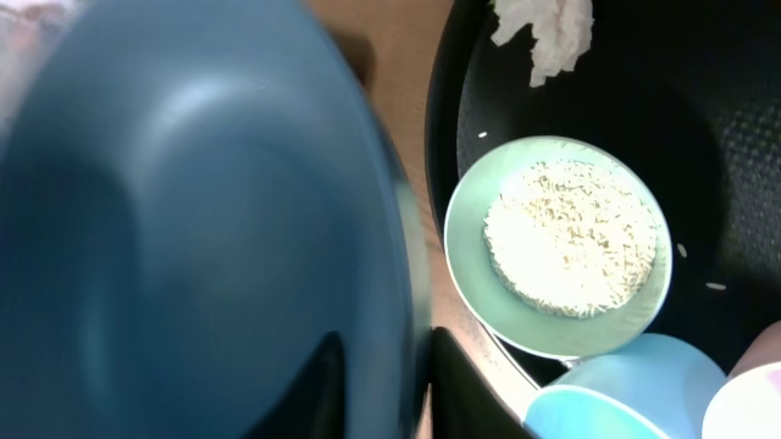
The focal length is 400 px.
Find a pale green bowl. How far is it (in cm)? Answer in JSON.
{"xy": [554, 337], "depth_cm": 22.6}
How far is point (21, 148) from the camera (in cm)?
15.0
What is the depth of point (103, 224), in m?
0.16
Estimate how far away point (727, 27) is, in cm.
18.2
